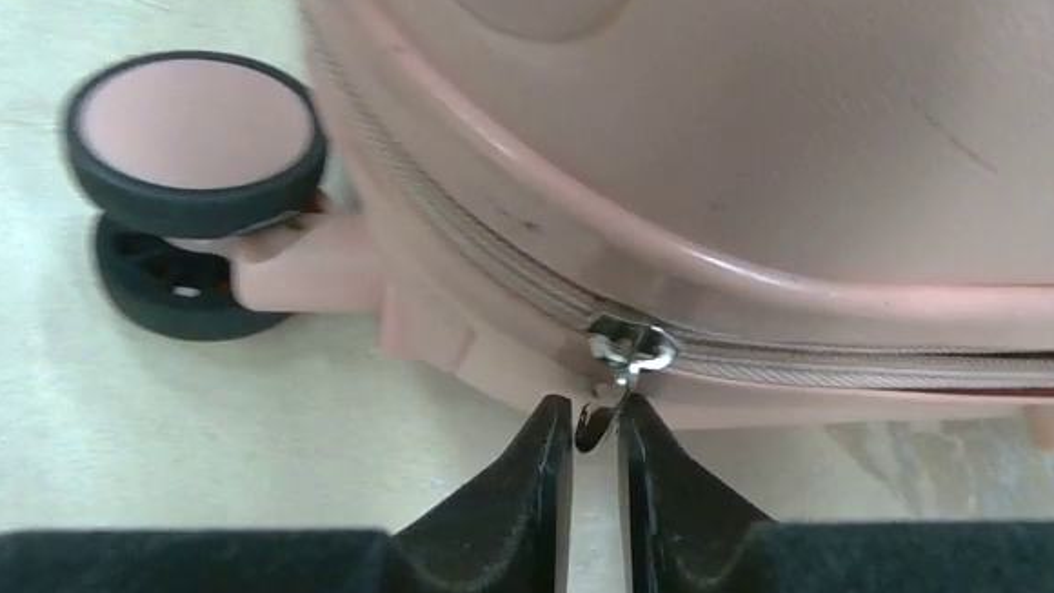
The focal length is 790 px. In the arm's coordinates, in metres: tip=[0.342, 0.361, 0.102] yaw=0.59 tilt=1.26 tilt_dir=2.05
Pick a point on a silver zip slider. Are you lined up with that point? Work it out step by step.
Silver zip slider: pixel (636, 346)
Spot straight below the gripper: (595, 423)
Error right in the image ≈ -0.006 m (measured in the arm's xy plane; from this camera angle, the point appears right of the landing spot)
Error up in the image ≈ 0.002 m
Image right, in the arm's axes = (cos(yaw), sin(yaw)) = (cos(0.59), sin(0.59)) = (0.831, 0.556)
Image up, in the arm's axes = (-sin(yaw), cos(yaw)) = (-0.556, 0.831)
Move = error right × image right + error up × image up = -0.006 × (0.831, 0.556) + 0.002 × (-0.556, 0.831) = (-0.006, -0.002) m
New position = tip + move = (0.342, 0.361) + (-0.006, -0.002) = (0.336, 0.359) m
Length of the move = √((-0.006)² + (-0.002)²) = 0.006 m
Lined up (within 0.02 m)? 0.006 < 0.02, so yes
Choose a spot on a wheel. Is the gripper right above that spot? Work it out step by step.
Wheel: pixel (197, 146)
Spot straight below the gripper: (595, 423)
Error right in the image ≈ -0.081 m
Error up in the image ≈ 0.058 m
Image right, in the arm's axes = (cos(yaw), sin(yaw)) = (cos(0.59), sin(0.59)) = (0.831, 0.556)
Image up, in the arm's axes = (-sin(yaw), cos(yaw)) = (-0.556, 0.831)
Move = error right × image right + error up × image up = -0.081 × (0.831, 0.556) + 0.058 × (-0.556, 0.831) = (-0.100, 0.003) m
New position = tip + move = (0.342, 0.361) + (-0.100, 0.003) = (0.242, 0.364) m
Length of the move = √((-0.100)² + 0.003²) = 0.100 m
Lined up (within 0.02 m)? 0.100 ≥ 0.02, so no
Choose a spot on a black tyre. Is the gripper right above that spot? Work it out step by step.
Black tyre: pixel (186, 213)
Spot straight below the gripper: (595, 423)
Error right in the image ≈ -0.081 m
Error up in the image ≈ 0.043 m
Image right, in the arm's axes = (cos(yaw), sin(yaw)) = (cos(0.59), sin(0.59)) = (0.831, 0.556)
Image up, in the arm's axes = (-sin(yaw), cos(yaw)) = (-0.556, 0.831)
Move = error right × image right + error up × image up = -0.081 × (0.831, 0.556) + 0.043 × (-0.556, 0.831) = (-0.091, -0.009) m
New position = tip + move = (0.342, 0.361) + (-0.091, -0.009) = (0.251, 0.352) m
Length of the move = √((-0.091)² + (-0.009)²) = 0.091 m
Lined up (within 0.02 m)? 0.091 ≥ 0.02, so no
